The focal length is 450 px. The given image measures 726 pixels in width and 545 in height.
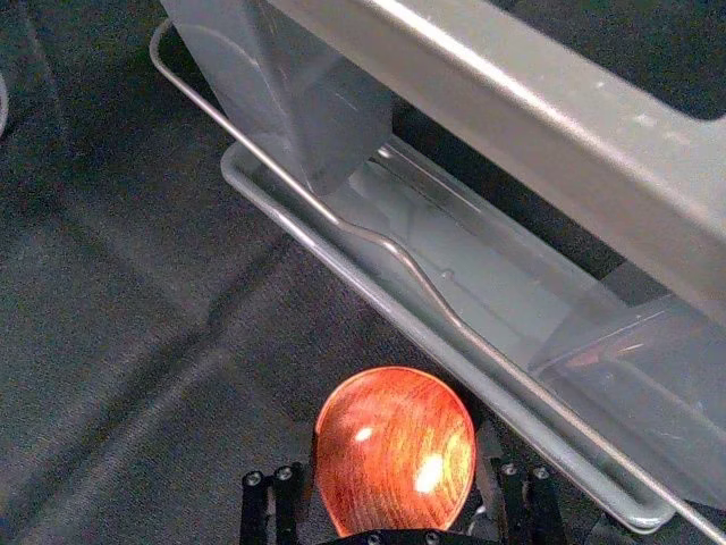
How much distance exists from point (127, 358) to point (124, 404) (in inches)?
0.82

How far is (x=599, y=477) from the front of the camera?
0.161 metres

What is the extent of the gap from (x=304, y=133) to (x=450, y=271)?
0.096 metres

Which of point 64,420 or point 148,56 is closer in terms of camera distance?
point 64,420

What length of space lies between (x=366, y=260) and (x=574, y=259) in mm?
98

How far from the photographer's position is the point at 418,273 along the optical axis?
110mm

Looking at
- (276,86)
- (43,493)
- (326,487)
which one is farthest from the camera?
(43,493)

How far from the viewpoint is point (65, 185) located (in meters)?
0.237

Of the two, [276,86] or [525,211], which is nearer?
[276,86]

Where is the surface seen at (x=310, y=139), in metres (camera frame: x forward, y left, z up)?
(0.142, 0.017, 0.043)

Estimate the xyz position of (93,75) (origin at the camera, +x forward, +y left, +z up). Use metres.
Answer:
(0.260, 0.158, 0.116)

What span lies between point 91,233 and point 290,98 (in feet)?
0.527

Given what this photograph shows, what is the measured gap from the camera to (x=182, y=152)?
23.9 centimetres

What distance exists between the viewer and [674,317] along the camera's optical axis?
73mm

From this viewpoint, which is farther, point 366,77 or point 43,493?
point 43,493

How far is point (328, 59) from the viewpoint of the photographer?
0.393ft

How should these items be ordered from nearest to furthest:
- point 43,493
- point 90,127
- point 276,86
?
point 276,86 → point 43,493 → point 90,127

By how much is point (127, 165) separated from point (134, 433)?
0.138 m

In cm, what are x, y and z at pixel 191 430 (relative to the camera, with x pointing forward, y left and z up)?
(19.4, 7.5, -6.9)

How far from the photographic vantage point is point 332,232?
0.206m

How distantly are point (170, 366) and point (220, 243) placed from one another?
0.205 feet

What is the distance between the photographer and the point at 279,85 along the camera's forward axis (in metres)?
0.119

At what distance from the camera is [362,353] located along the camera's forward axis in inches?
7.85
